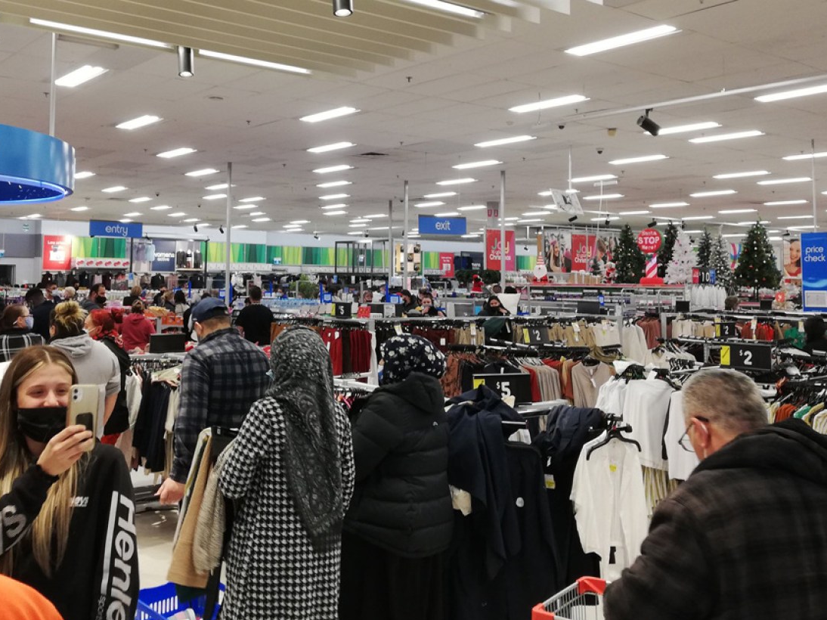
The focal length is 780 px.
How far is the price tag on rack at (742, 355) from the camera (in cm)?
491.4
